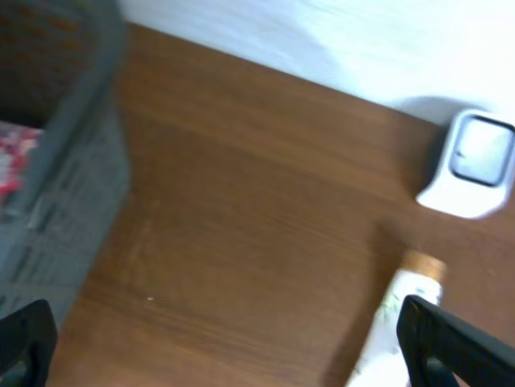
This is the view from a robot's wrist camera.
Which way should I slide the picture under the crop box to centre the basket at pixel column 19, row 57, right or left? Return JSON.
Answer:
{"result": "right"}
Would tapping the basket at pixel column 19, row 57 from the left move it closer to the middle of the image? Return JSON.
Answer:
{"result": "yes"}
